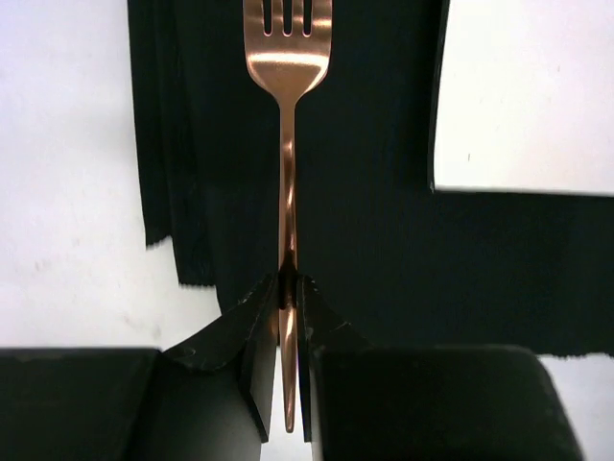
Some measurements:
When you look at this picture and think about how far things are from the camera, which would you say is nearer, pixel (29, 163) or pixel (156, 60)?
pixel (156, 60)

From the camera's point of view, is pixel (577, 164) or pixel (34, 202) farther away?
pixel (34, 202)

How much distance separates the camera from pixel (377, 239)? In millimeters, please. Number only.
223

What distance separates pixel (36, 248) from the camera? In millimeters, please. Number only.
256

